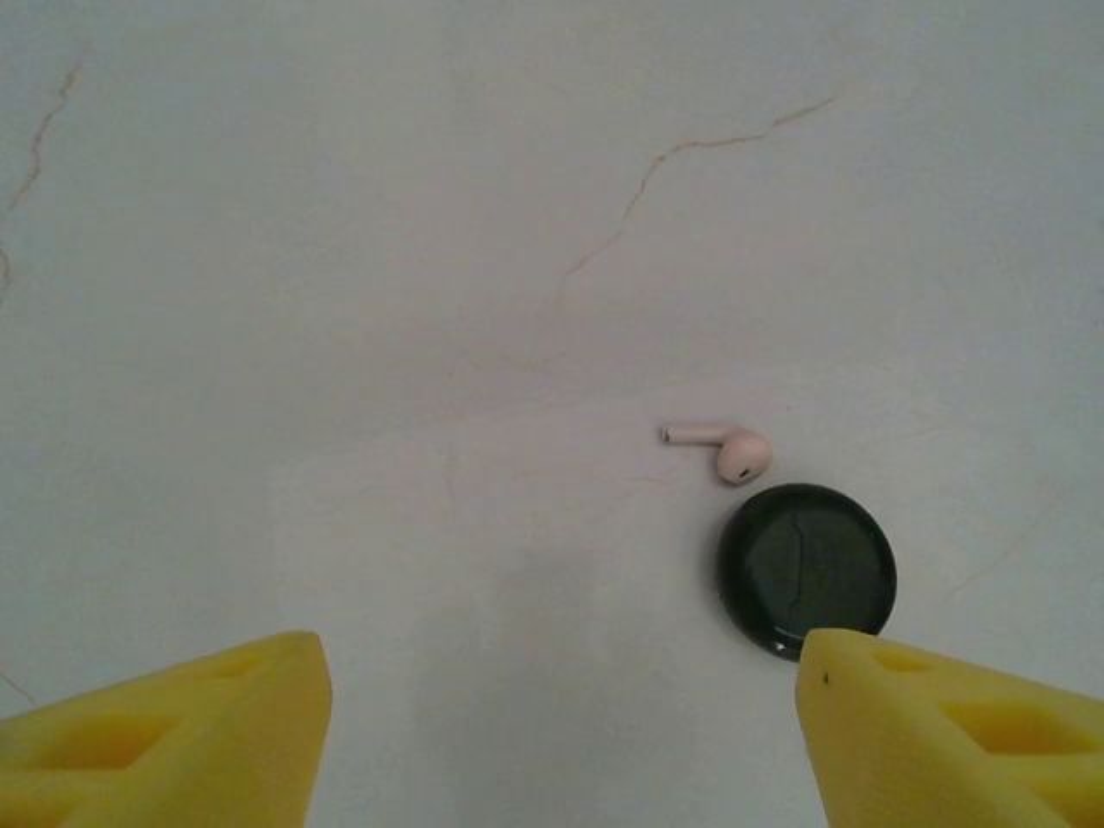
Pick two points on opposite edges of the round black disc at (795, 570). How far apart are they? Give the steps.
Actual span ≈ 4.9 cm
Edges: (721, 596), (886, 539)
Span in pixels = √((886 - 721)² + (596 - 539)²) = 175 px
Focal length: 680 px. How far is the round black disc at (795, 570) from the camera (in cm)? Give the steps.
Depth = focal length × actual span / span in pixels = 680 × 4.9 / 175 = 19.0 cm
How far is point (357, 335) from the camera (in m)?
0.215
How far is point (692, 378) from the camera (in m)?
0.214
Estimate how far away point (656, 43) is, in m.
0.245
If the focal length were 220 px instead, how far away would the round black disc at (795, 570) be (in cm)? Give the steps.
Depth = focal length × actual span / span in pixels = 220 × 4.9 / 175 = 6.2 cm
